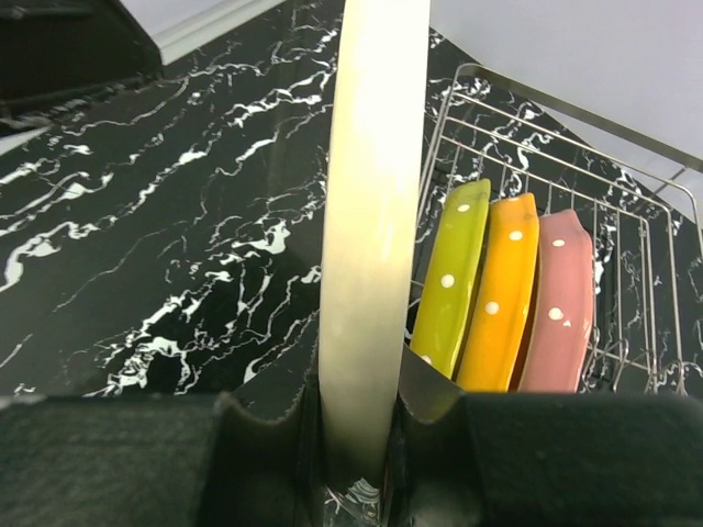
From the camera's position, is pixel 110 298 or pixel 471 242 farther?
pixel 110 298

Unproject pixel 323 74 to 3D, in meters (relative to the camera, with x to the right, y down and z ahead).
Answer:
(-0.040, -0.239, 0.527)

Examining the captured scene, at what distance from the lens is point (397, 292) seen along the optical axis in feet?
0.26

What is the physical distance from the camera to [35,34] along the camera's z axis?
109mm

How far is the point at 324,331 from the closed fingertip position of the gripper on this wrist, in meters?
0.07

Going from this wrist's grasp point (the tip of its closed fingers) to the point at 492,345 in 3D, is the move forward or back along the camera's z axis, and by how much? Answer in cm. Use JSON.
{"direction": "forward", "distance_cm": 7.2}

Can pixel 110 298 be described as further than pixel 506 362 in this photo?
Yes

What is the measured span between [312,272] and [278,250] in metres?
0.04

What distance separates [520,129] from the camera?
568mm

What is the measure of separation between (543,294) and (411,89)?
0.625ft

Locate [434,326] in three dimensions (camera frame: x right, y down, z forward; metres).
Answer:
(0.040, 0.030, 0.221)

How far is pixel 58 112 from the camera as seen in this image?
11.2 centimetres

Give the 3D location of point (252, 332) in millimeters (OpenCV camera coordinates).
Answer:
(-91, 56, 378)

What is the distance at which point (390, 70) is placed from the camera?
0.07 m

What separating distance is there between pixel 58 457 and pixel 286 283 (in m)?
0.38

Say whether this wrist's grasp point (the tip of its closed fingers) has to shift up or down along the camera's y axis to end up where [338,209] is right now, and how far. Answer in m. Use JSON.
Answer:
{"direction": "up", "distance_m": 0.030}

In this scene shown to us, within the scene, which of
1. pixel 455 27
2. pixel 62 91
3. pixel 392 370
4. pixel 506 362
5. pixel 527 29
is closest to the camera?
pixel 392 370

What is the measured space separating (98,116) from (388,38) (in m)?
0.46

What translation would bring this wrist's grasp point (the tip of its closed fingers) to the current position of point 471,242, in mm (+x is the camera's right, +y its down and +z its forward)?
(64, -33, 84)

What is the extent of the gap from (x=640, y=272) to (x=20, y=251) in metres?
0.65

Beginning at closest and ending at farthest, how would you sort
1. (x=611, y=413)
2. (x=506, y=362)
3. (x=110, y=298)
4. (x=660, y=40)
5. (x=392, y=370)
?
(x=611, y=413) < (x=392, y=370) < (x=506, y=362) < (x=110, y=298) < (x=660, y=40)

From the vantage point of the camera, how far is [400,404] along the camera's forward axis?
0.07 m

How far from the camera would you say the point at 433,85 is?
1.855 feet

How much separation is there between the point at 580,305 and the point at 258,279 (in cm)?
27.2

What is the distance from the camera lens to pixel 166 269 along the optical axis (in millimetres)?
383

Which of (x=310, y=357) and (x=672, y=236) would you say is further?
(x=672, y=236)

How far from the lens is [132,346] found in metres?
0.35
